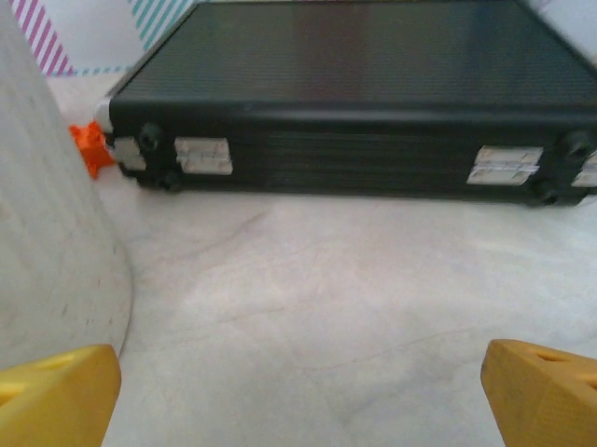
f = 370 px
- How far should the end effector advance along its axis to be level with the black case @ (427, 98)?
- 14.0 centimeters.
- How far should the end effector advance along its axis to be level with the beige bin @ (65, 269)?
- 4.2 centimeters.
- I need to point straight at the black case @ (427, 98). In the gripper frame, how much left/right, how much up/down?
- Right by 7.0 centimeters; up by 4.7 centimeters.
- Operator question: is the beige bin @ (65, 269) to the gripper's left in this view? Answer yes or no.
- Yes.
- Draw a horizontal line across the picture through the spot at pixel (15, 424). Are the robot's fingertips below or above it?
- Above.
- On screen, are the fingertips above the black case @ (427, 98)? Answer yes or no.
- No.
